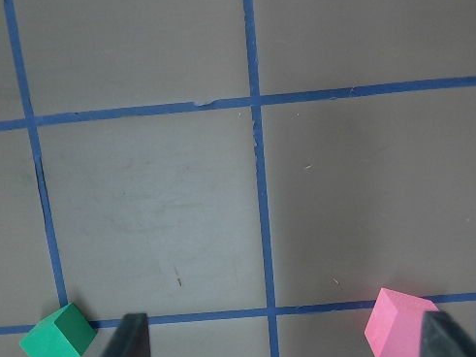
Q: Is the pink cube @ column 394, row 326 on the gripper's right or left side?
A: right
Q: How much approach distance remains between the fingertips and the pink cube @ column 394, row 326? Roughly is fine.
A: around 27 centimetres
